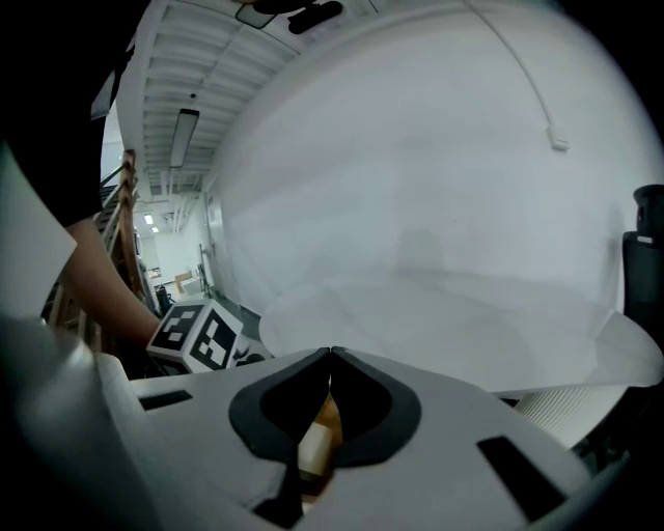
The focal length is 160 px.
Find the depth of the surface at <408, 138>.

approx. 52.5 cm

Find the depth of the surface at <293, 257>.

approx. 109.6 cm

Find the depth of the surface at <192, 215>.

approx. 341.7 cm

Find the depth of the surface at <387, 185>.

approx. 63.0 cm

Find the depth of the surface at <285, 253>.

approx. 114.2 cm

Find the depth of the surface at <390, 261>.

approx. 68.9 cm

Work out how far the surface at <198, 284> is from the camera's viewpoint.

approx. 300.3 cm

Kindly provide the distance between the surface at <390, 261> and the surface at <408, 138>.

approx. 55.7 cm

